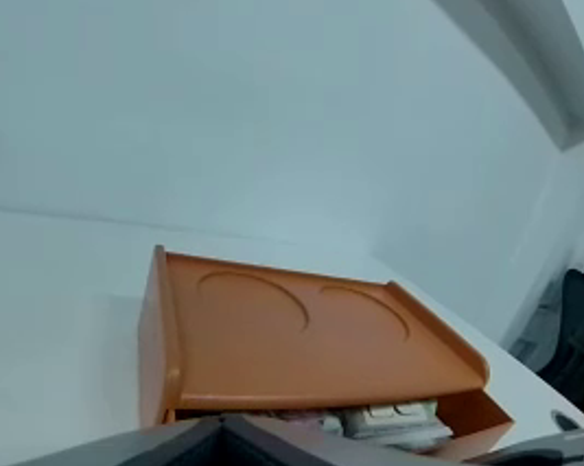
Input: What's the camera depth reading for the surface at <189, 31> (cm)?
Output: I'd estimate 40.8 centimeters.
Input: Order the surface at <388, 53> and the box seen at <283, 335> by distance to the camera: which is closest?
Output: The nearer one is the box seen at <283, 335>.
Input: Quick one: the surface at <510, 278> or the surface at <88, 338>, which is farther out from the camera?
Output: The surface at <510, 278> is further away.
Input: Depth comparison between the surface at <270, 40> and the surface at <141, 108>: which is farther?
Output: My answer is the surface at <270, 40>.
Input: So how far away from us is the surface at <213, 383> in this picture (cm)?
Output: Estimated at 14.0 centimeters.
Input: Judging from the image, how far is the surface at <213, 383> from the box seen at <283, 335> (cm)?
Output: Close to 7.0 centimeters.
